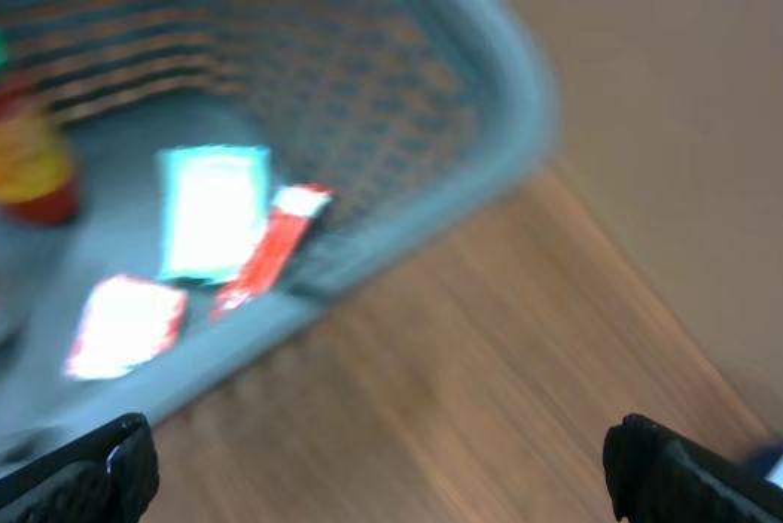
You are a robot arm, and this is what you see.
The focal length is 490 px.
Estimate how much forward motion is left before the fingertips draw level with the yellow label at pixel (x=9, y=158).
approx. 22.5cm

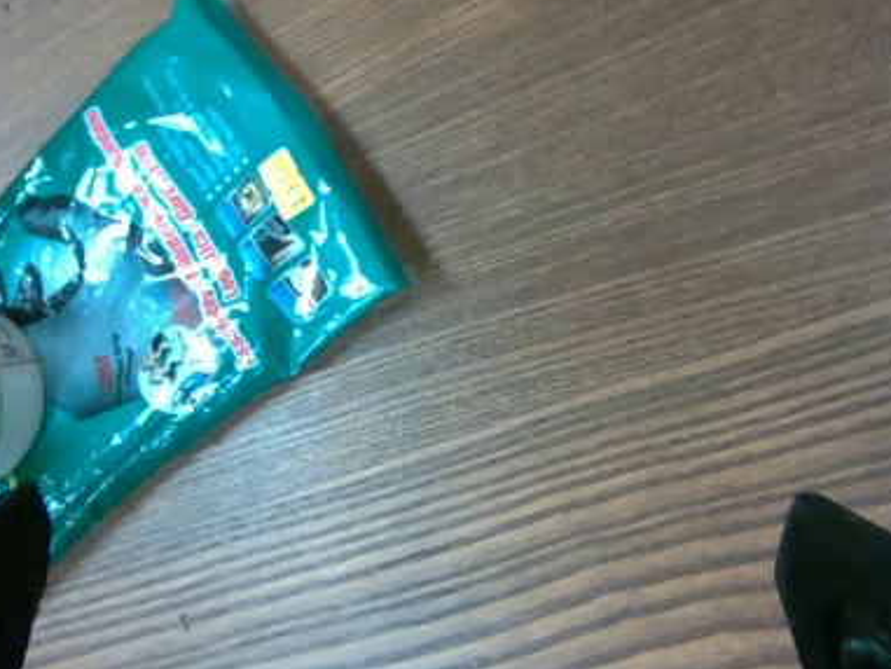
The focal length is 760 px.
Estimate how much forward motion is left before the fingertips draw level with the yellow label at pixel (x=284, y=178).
approx. 16.0cm

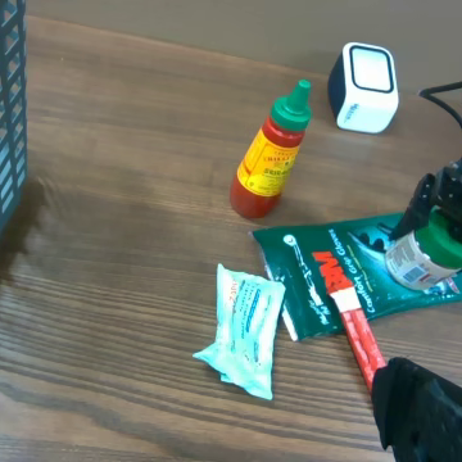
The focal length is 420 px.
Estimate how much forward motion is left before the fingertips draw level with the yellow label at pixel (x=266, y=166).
approx. 37.7cm

